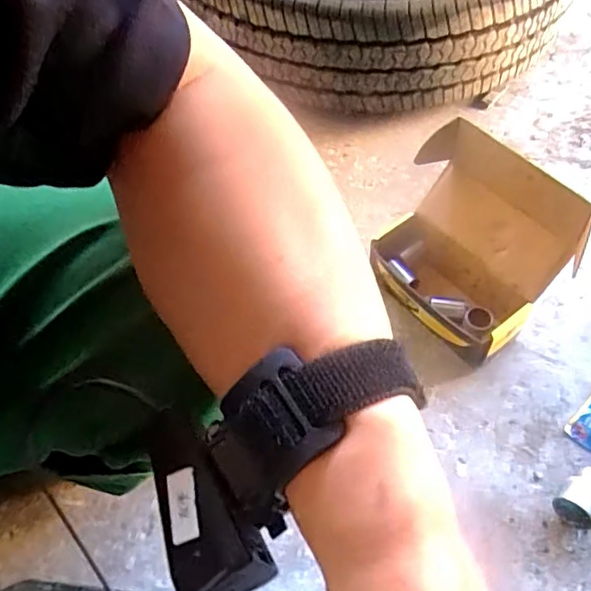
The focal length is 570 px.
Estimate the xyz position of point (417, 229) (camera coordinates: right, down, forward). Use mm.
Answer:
(145, -77, 662)

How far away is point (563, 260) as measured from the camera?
0.55 metres

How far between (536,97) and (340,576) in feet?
2.72

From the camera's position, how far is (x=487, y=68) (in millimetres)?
753

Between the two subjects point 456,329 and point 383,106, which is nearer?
point 456,329

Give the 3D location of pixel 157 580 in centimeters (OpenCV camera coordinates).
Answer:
(-12.0, 25.2, 51.7)

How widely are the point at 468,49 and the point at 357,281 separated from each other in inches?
24.56

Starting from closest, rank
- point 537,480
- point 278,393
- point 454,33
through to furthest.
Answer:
point 278,393, point 537,480, point 454,33

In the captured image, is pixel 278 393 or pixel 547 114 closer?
pixel 278 393

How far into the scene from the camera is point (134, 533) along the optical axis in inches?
21.34

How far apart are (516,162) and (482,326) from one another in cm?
16.9

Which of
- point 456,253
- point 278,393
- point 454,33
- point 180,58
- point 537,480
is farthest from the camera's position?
point 454,33

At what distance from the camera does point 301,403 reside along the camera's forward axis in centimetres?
17.8

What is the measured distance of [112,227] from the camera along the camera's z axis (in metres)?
0.29

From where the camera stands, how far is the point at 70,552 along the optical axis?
54.1cm

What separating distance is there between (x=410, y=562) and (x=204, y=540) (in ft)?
0.24

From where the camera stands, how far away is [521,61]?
780mm

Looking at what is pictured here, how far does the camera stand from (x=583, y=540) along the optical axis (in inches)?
19.57

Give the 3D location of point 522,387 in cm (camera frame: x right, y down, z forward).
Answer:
(24.1, 9.7, 58.2)

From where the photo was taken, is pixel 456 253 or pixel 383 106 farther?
pixel 383 106

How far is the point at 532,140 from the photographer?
2.560 ft

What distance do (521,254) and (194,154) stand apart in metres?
0.46

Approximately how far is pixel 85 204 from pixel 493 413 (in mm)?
442
